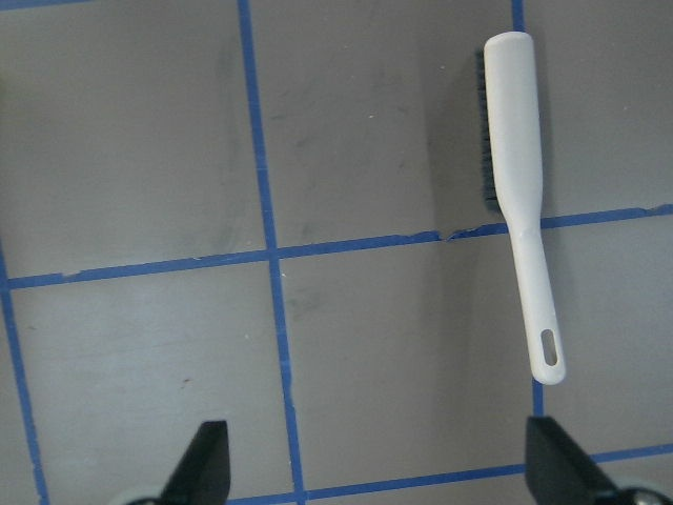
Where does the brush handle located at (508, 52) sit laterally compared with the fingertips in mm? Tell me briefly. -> About 117 millimetres right, I think.
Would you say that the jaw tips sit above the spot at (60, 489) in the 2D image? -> Yes.
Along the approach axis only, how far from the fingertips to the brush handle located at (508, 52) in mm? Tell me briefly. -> Looks like 237 millimetres.
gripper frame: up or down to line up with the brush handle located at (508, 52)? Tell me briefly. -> Go up.
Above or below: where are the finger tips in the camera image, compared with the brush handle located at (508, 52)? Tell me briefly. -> The finger tips appear below the brush handle located at (508, 52) in the camera image.
